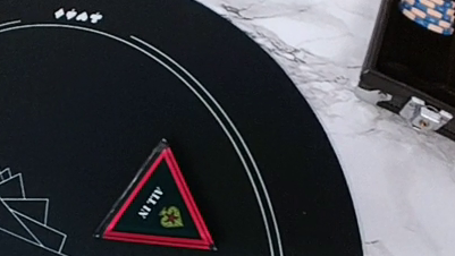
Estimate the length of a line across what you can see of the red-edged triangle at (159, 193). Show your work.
Actual size ≈ 5.9 cm
Opposite edges: (154, 243), (165, 141)
Size in pixels = √((165 - 154)² + (243 - 141)²) = 103 px
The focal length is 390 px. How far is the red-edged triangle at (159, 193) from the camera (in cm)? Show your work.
Distance = focal length · actual size / size in pixels = 390 · 5.9 / 103 = 22.3 cm
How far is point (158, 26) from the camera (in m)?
0.249
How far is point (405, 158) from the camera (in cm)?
22.0
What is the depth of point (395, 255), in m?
0.209
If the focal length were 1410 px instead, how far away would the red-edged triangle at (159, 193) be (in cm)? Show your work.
Distance = focal length · actual size / size in pixels = 1410 · 5.9 / 103 = 80.8 cm
